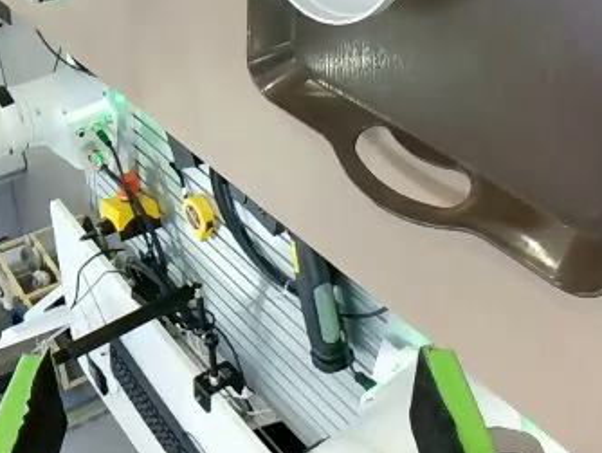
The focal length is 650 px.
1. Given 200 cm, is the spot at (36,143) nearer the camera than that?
yes
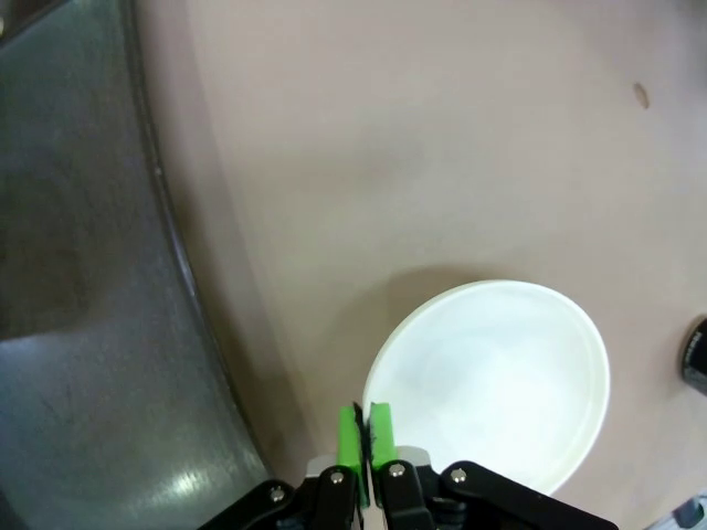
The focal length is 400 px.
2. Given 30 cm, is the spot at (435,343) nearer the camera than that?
yes
